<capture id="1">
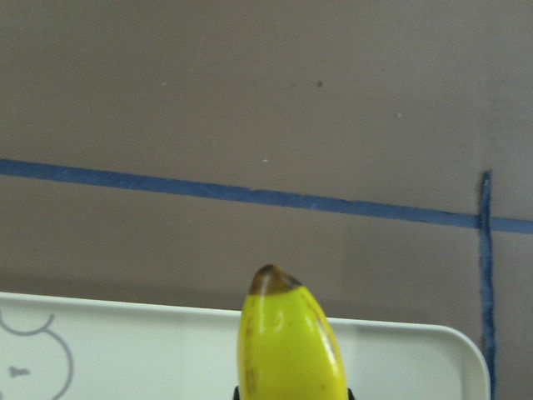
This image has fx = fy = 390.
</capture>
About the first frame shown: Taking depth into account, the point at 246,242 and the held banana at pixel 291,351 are 11.9 cm apart.
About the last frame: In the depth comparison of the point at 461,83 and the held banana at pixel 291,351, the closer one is the held banana at pixel 291,351.
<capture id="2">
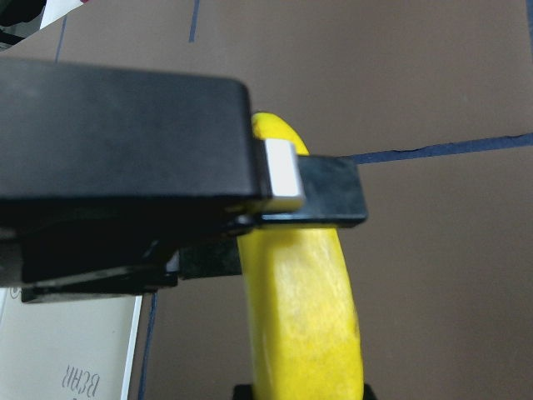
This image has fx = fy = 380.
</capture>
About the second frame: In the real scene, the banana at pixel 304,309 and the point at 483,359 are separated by 22.4 cm, point to point.
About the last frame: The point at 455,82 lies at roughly 32.7 cm from the camera.
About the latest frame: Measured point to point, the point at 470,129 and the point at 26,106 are 32.5 cm apart.
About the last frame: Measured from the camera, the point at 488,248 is 28.7 cm away.
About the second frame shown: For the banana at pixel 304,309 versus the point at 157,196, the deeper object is the banana at pixel 304,309.
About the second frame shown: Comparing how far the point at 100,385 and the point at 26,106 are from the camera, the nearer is the point at 26,106.
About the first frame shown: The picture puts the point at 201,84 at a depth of 25.9 cm.
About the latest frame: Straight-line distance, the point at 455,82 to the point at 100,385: 52.1 cm.
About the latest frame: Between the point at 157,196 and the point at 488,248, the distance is 28.8 cm.
